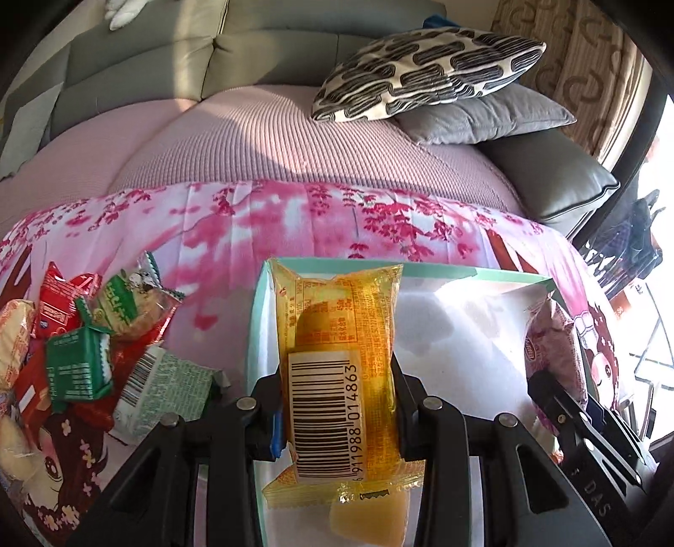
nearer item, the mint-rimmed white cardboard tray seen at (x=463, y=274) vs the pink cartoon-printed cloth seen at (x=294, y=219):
The mint-rimmed white cardboard tray.
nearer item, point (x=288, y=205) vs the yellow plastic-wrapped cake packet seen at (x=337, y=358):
The yellow plastic-wrapped cake packet seen at (x=337, y=358).
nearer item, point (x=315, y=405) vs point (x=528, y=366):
Point (x=315, y=405).
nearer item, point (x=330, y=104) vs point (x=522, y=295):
Point (x=522, y=295).
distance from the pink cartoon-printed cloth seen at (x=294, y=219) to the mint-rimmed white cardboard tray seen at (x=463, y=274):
15.5 centimeters.
